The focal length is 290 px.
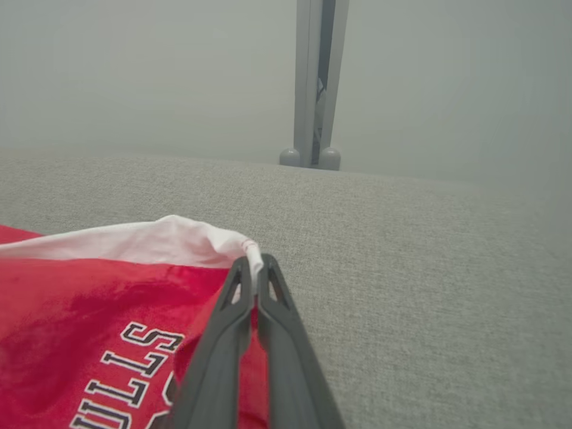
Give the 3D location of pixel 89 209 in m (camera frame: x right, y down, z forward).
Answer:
(-0.146, -0.004, 0.203)

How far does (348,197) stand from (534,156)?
1.485 feet

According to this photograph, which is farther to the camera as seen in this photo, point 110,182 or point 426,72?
point 426,72

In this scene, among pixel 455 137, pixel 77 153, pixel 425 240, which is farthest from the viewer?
pixel 455 137

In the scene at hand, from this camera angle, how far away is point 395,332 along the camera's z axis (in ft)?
0.442

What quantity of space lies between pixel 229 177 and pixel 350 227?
11.5cm

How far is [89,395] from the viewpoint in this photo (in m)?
0.100

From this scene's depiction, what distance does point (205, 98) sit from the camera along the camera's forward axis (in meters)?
0.534

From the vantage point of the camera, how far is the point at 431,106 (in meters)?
0.496

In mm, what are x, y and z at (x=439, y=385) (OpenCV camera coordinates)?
(60, 68, 117)

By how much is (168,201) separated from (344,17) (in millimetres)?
392

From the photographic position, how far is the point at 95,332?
0.118 meters

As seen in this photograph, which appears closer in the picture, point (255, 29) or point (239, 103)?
point (255, 29)

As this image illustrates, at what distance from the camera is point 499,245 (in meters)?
0.190

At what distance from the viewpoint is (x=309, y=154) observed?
0.579m

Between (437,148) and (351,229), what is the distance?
416 mm

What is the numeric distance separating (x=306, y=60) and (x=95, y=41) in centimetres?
37.2

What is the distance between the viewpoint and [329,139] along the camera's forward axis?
1.837ft

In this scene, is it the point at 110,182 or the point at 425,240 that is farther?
the point at 110,182

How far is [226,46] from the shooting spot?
47.8 cm

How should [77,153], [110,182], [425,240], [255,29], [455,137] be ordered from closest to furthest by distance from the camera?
[425,240] → [110,182] → [77,153] → [255,29] → [455,137]

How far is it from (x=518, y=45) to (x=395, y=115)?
16.9cm

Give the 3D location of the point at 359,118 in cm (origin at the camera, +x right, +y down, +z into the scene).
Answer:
(12.2, -16.1, 52.9)
